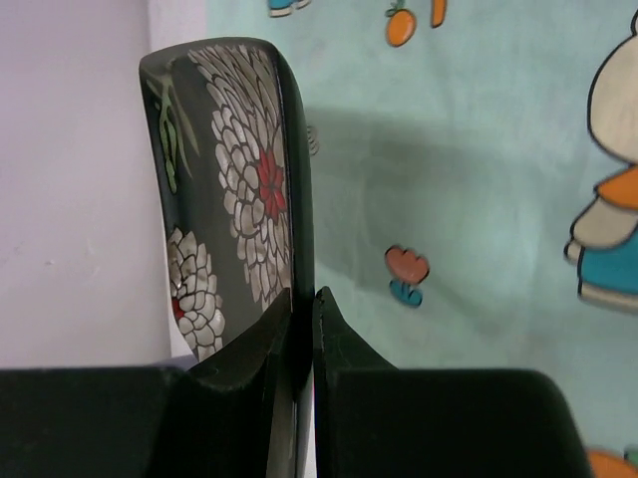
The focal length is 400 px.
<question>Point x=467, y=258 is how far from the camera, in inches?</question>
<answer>8.1 inches.</answer>
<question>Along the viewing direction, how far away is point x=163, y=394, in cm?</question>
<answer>3.2 centimetres.</answer>
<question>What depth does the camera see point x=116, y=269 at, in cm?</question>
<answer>70.9 centimetres.</answer>
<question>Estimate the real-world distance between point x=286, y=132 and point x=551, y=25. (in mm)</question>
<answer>120 millimetres.</answer>
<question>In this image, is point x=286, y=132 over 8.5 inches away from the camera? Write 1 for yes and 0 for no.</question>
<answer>0</answer>
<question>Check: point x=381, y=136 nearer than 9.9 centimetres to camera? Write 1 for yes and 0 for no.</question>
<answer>0</answer>
